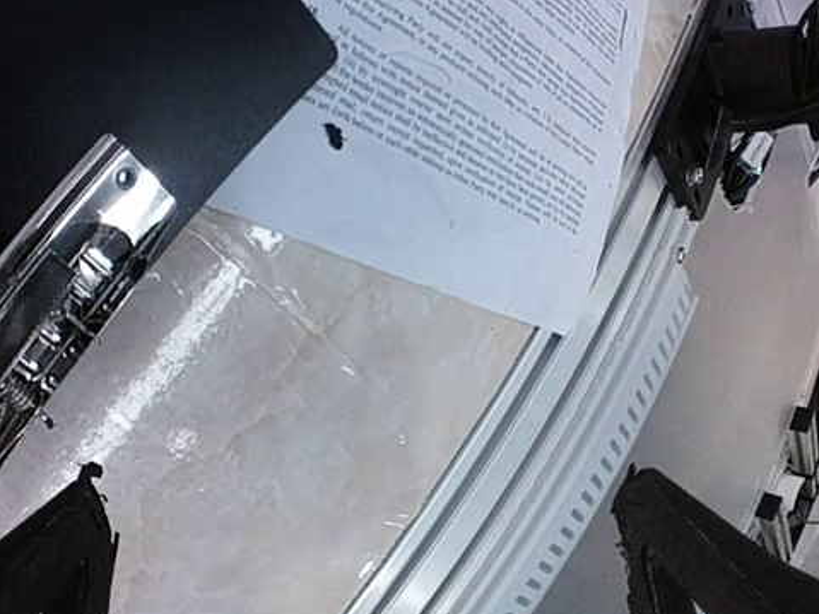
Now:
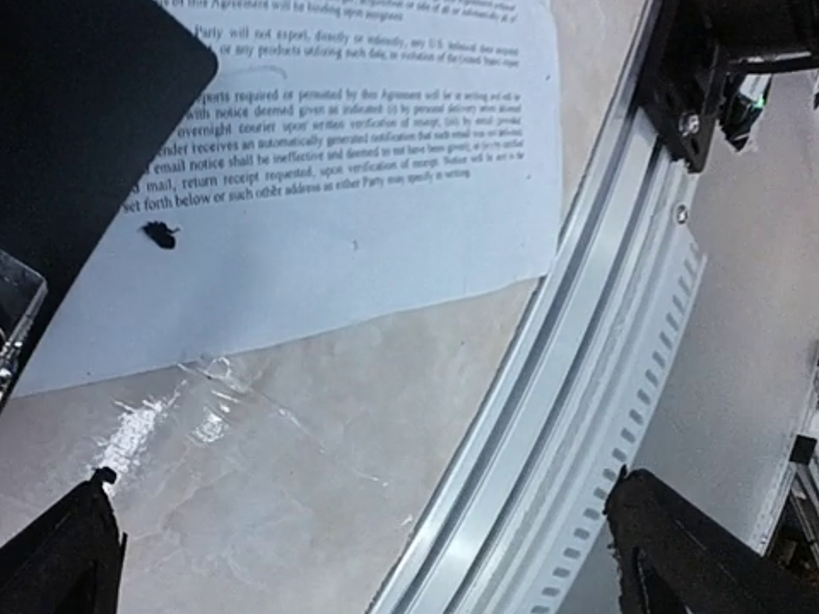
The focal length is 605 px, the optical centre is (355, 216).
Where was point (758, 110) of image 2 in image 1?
[756, 176]
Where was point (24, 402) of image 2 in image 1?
[134, 310]
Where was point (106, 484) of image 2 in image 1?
[187, 398]
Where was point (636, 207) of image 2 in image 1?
[642, 241]
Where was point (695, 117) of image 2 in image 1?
[700, 170]
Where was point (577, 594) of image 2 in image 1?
[555, 593]
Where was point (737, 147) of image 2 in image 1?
[734, 206]
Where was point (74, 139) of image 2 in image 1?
[220, 92]
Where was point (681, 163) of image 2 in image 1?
[684, 210]
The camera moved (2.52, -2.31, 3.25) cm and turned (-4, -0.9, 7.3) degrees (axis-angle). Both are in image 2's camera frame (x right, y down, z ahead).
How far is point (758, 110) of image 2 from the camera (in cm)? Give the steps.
In image 1: (756, 176)
Lens distortion: too large to triangulate
Depth ≈ 35.0 cm
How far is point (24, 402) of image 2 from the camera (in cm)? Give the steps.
In image 1: (134, 310)
Lens distortion: too large to triangulate
Depth ≈ 12.7 cm
